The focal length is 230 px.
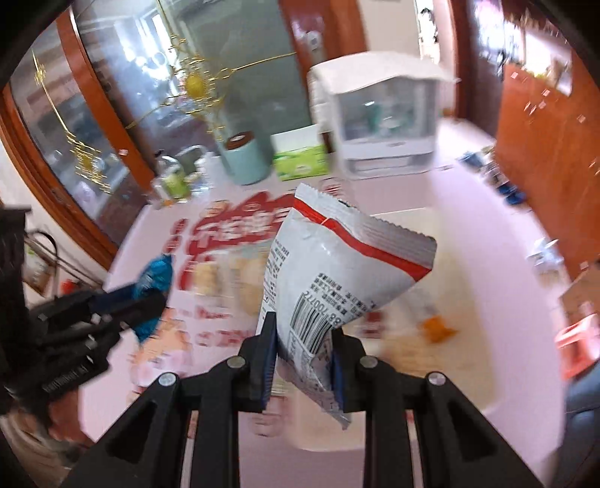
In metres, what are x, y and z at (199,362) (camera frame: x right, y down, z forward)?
(-0.180, 0.186, 0.350)

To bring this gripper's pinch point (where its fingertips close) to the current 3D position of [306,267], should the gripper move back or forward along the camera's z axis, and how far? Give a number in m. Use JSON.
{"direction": "back", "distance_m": 0.036}

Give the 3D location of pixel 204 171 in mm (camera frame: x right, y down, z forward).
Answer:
(-282, -255, 601)

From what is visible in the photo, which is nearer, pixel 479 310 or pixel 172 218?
pixel 479 310

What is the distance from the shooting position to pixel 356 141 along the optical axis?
0.435 meters

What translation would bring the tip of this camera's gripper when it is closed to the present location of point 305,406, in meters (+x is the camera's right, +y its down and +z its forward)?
(0.006, 0.169, 0.141)

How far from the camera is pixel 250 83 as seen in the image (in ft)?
1.584

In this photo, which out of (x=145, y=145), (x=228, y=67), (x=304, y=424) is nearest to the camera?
(x=304, y=424)

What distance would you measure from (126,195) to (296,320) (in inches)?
72.49

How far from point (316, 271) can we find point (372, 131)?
1.509ft

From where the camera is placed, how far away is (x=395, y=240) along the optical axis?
74 millimetres

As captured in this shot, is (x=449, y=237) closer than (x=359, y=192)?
Yes

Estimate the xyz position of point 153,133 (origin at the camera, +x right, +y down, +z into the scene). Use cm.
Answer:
(-48.7, -41.1, 55.7)

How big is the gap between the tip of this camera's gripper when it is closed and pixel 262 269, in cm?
25.2

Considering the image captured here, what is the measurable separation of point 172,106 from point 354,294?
750 millimetres

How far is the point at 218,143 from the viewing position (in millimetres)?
618

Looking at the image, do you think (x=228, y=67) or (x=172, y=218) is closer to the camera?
(x=228, y=67)

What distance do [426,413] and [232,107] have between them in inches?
28.64

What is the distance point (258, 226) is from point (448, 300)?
1.358ft

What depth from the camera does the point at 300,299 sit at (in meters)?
0.092

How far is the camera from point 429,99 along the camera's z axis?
1.122ft

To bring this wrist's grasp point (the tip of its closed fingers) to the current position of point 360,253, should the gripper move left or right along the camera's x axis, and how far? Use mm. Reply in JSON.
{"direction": "right", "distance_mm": 20}

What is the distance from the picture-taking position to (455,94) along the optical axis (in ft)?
6.015

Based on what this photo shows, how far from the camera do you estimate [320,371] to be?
9.0 cm

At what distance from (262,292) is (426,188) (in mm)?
435

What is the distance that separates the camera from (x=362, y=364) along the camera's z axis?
7.5 cm

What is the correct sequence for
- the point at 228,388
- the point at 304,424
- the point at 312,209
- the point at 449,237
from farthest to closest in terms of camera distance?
the point at 449,237 > the point at 304,424 > the point at 312,209 > the point at 228,388
